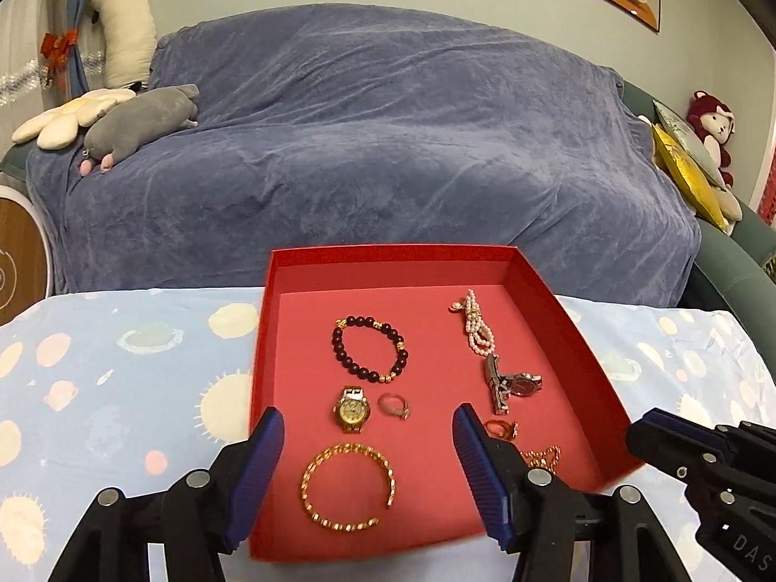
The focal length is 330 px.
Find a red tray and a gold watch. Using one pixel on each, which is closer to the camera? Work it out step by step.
Red tray: pixel (408, 286), depth ~ 32.4 cm
Gold watch: pixel (351, 411), depth ~ 20.8 cm
Comparison: 20.8 < 32.4
Closer to the camera: gold watch
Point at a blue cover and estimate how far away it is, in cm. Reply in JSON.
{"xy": [348, 124], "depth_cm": 80.8}
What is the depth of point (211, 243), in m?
0.724
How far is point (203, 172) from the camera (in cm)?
64.4
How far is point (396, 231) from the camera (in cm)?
71.8
